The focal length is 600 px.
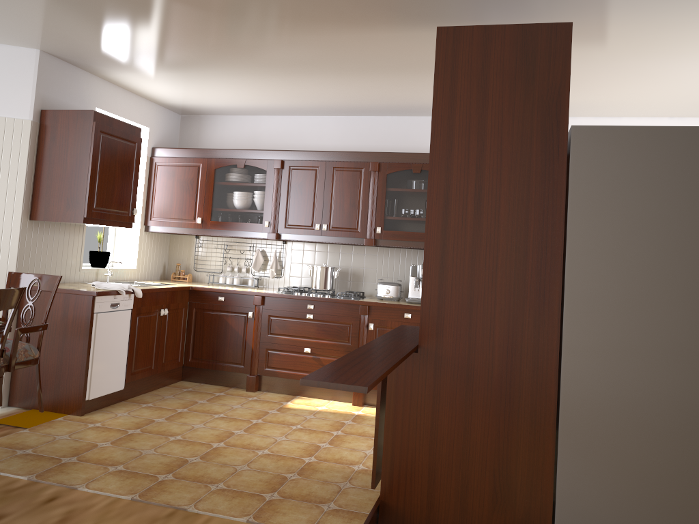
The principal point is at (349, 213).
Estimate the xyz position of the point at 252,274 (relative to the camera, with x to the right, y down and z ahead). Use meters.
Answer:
(-0.91, 0.57, 5.64)

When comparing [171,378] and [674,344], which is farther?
[171,378]

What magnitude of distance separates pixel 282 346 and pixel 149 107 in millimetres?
2480

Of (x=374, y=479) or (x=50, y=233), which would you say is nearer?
(x=374, y=479)

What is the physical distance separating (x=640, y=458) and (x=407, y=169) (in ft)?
9.74

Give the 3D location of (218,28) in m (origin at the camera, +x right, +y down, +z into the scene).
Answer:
(-0.78, -1.09, 3.57)

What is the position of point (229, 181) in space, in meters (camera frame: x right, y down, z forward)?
(-1.06, -0.29, 5.31)

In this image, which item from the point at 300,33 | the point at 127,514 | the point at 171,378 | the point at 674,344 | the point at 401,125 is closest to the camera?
the point at 674,344

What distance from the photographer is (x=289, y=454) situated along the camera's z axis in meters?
3.46

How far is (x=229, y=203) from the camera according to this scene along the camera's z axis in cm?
529

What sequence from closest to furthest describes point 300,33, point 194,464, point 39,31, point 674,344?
point 674,344 < point 194,464 < point 300,33 < point 39,31

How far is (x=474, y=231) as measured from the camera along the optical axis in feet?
8.35

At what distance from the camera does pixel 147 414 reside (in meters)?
4.07

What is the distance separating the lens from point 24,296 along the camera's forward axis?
4.11 meters

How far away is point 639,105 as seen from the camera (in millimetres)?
4581

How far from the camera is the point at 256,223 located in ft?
17.1

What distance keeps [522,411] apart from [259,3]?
7.71 ft

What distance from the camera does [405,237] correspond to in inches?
191

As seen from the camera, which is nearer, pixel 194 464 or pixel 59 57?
pixel 194 464

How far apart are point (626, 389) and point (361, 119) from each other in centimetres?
367

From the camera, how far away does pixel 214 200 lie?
5.33 meters

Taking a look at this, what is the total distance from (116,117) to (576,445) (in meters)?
4.35

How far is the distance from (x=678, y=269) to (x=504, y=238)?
2.16 feet
